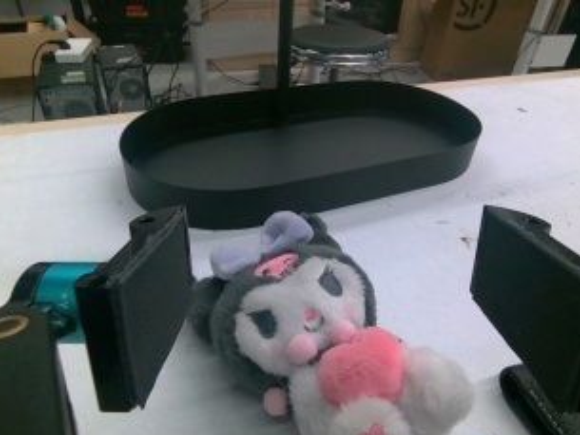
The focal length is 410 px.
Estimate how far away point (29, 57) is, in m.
1.919
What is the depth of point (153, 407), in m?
0.170
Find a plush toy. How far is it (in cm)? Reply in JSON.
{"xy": [375, 396], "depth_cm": 12.8}
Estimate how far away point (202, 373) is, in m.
0.183
